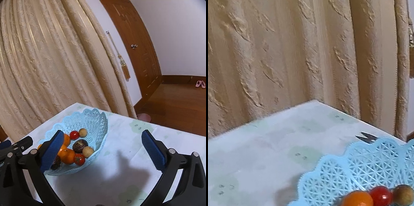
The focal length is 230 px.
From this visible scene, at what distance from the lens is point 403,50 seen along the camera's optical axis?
0.874 metres

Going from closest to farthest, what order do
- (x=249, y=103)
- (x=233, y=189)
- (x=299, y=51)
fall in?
(x=233, y=189) → (x=249, y=103) → (x=299, y=51)

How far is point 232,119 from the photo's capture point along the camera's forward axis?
701mm

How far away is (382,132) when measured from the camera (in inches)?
15.66

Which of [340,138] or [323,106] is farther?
[323,106]

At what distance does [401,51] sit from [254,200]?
2.692 ft

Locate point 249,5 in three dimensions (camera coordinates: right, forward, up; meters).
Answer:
(-0.180, 0.646, 0.307)

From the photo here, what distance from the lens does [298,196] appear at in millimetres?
211

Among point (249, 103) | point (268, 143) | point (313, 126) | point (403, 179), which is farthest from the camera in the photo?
point (249, 103)

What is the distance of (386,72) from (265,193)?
2.398ft

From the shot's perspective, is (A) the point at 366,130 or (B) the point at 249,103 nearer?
(A) the point at 366,130

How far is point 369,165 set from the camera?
10.52 inches

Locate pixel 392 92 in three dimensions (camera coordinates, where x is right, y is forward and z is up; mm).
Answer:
(333, 922, 51)

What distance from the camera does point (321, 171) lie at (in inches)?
9.65

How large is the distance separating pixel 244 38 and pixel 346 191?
1.524 ft

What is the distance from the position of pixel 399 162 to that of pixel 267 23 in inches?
23.49

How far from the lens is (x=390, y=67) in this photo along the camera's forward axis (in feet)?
2.903

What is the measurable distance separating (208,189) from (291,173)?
0.130 meters

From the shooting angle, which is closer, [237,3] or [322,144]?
[322,144]

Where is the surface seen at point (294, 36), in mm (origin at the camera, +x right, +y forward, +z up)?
(-53, 730, 217)

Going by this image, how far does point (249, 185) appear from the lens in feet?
1.004

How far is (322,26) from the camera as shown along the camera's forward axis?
0.746m

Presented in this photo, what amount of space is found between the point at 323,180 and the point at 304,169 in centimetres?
8.7
